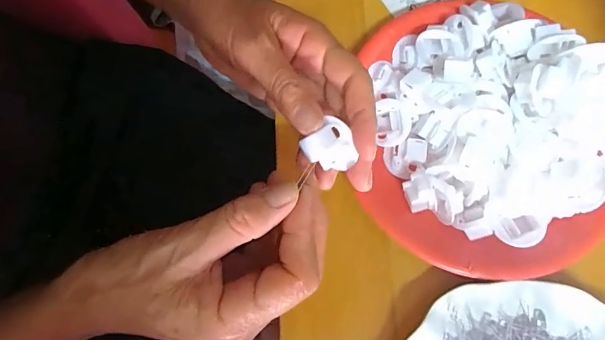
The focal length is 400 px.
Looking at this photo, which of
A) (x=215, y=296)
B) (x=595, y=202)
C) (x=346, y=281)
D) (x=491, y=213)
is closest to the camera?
(x=215, y=296)

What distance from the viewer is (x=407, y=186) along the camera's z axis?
26.4 cm

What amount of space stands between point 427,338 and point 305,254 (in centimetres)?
10.3

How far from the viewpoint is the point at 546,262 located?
9.52 inches

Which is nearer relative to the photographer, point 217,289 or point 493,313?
point 217,289

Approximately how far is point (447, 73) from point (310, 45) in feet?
0.32

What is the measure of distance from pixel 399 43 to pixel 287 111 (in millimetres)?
121

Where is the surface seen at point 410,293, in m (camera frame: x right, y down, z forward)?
(0.072, 0.081, 0.268)

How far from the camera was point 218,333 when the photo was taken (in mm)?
186

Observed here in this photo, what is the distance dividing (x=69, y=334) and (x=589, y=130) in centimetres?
31.5

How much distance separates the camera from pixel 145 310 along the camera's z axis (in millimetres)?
191

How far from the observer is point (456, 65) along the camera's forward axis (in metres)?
0.25

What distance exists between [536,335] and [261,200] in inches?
7.19

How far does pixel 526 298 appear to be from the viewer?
24.1 centimetres

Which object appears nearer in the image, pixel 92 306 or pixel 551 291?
pixel 92 306

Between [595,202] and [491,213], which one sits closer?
[595,202]

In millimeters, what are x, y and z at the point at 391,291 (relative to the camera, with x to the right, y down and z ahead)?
(60, 81, 271)

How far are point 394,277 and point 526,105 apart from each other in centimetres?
14.3

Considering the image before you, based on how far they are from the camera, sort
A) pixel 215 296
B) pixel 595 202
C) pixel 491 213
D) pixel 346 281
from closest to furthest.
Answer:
pixel 215 296 < pixel 595 202 < pixel 491 213 < pixel 346 281

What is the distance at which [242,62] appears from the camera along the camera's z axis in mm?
224

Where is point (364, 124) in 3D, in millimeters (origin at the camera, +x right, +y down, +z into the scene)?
(32, -24, 206)

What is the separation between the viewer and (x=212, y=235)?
0.19 m

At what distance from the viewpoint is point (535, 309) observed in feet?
0.79
